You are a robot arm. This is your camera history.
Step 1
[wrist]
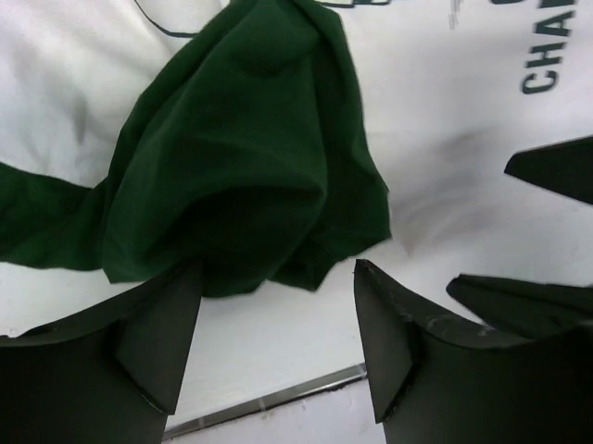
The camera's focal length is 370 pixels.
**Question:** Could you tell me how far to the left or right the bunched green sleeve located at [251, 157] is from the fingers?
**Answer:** Left 0.8 cm.

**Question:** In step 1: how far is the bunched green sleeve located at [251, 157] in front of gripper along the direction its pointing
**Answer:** 1.9 cm.

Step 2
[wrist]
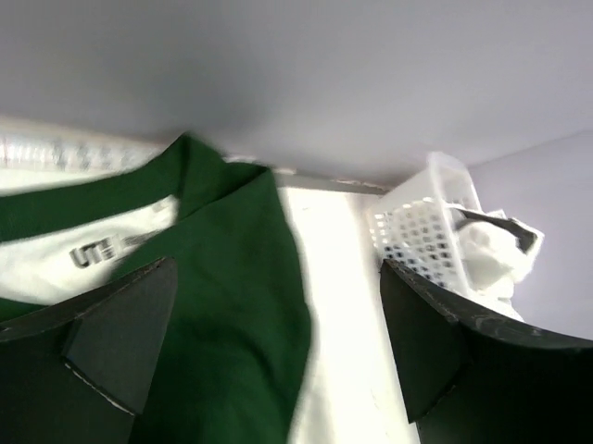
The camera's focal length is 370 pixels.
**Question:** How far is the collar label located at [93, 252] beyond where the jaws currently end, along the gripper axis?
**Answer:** 2.7 cm.

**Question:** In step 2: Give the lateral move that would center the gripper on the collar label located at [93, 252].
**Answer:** Left 9.8 cm.

